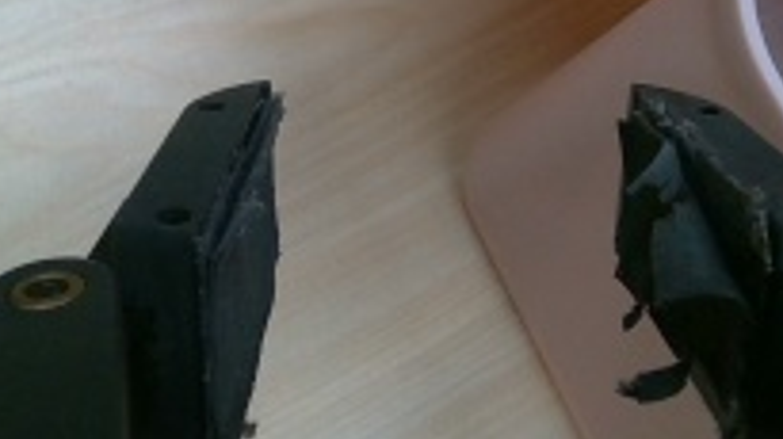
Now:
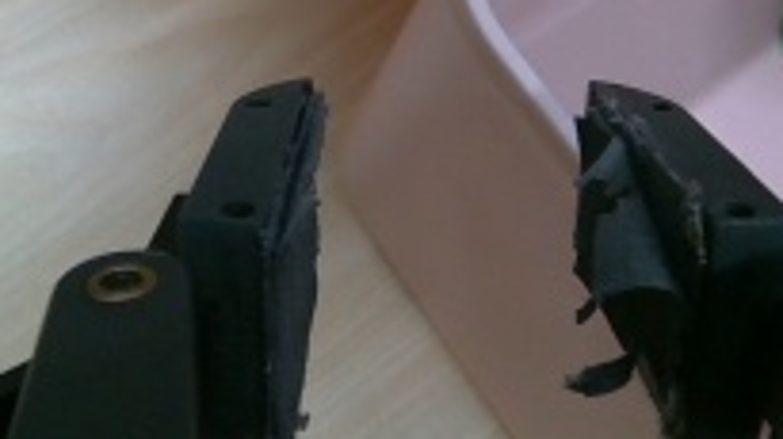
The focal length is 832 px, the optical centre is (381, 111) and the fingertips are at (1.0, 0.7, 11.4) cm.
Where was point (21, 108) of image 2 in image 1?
[161, 64]
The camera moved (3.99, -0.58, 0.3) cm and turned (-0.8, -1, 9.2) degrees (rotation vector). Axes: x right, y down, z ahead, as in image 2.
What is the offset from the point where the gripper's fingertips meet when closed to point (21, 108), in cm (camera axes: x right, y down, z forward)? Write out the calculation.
Same point in image 1: (161, 64)
Lens distortion: small
Corrected for the turn = (161, 64) rotated by (0.8, 1, -9.2) degrees = (171, 87)
Parallax in x = 171 - 21 = 150 px
Pixels from centre = 171 - 381 = -210 px
Depth = (focal length * move right - pixels from centre * move ahead) / parallax = (832 * 3.99 - (-210) * 0.3) / 150 = (3319.68 - (-63)) / 150 = 3382.68 / 150 = 22.6 cm
Right of the camera = (x - centre x) * depth / focal length = (21 - 381) * 22.6 / 832 = -9.8 cm
Down from the camera = (y - centre y) * depth / focal length = (108 - 111) * 22.6 / 832 = -0.1 cm
Offset = (right, down, depth) - fingertips = (-9.8, -0.1, 22.6) - (1.0, 0.7, 11.4) = (-10.8, -0.8, 11.2) cm
If I closed now, would that point be between the fingertips? no
